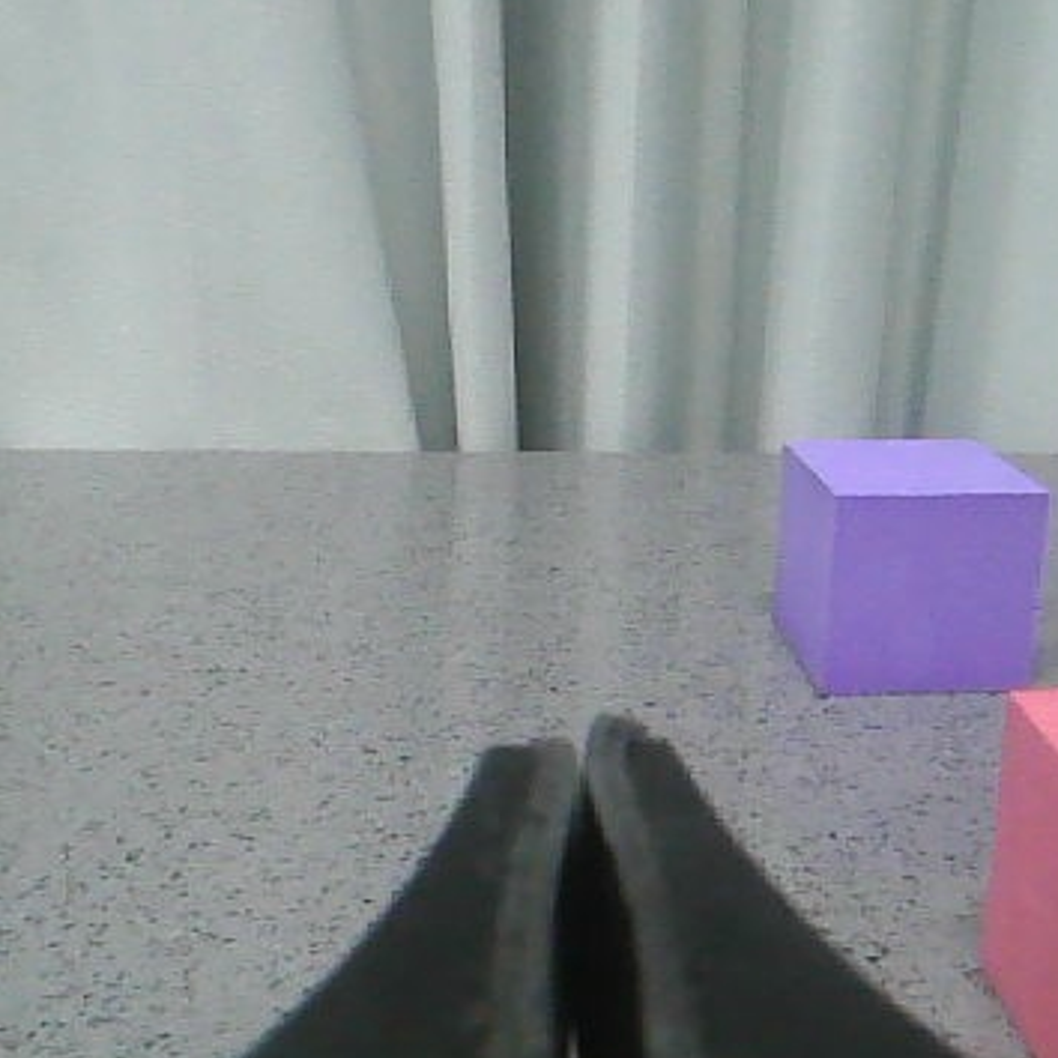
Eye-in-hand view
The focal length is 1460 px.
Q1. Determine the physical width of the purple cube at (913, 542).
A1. 7.8 cm

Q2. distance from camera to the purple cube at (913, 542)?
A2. 40.5 cm

